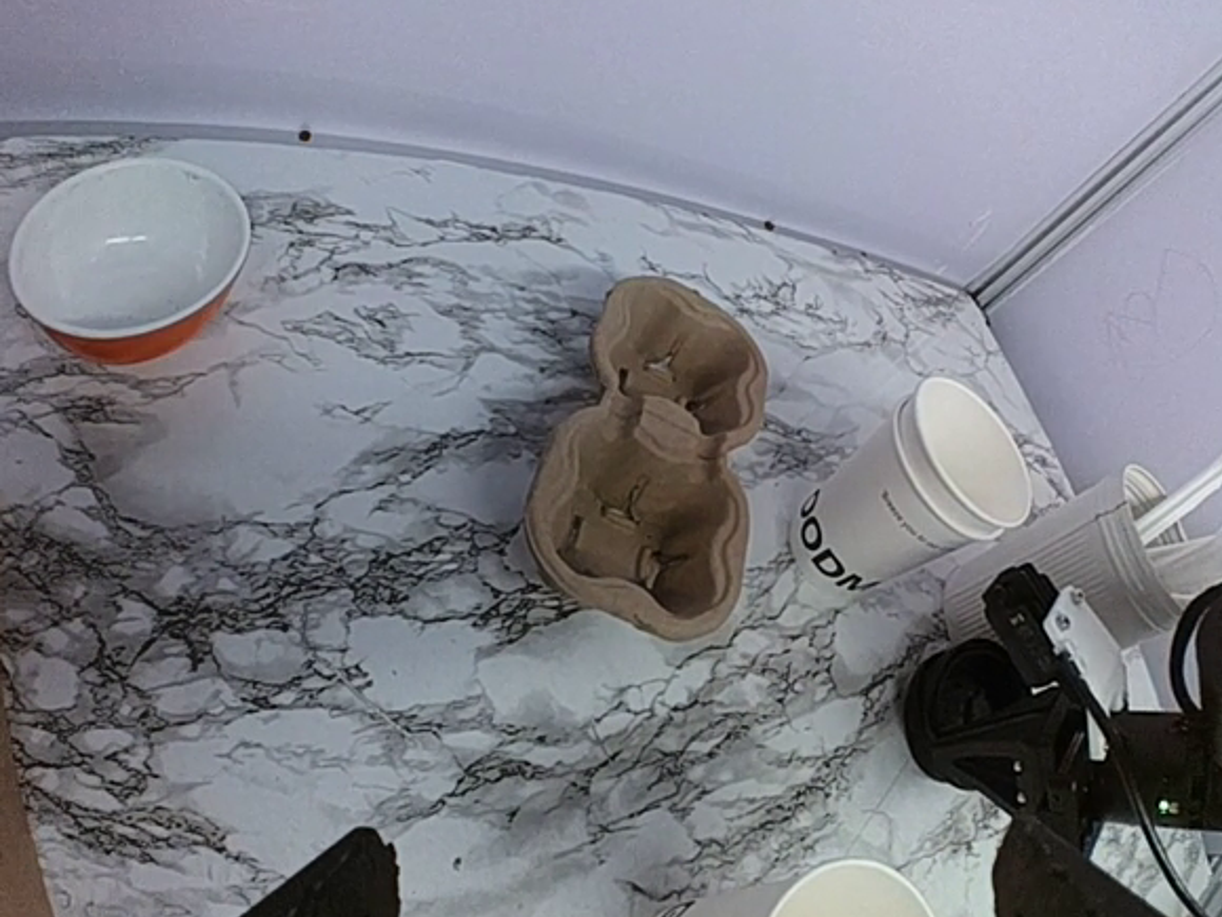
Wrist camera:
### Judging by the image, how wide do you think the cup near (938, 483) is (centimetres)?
I'd estimate 7.0 cm.

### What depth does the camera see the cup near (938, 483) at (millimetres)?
It's about 321 mm away.

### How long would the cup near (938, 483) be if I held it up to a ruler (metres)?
0.134 m end to end.

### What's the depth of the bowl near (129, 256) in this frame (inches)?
It's roughly 10.3 in from the lens.

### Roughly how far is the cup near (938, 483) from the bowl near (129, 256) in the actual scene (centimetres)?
I'd say 41.3 cm.

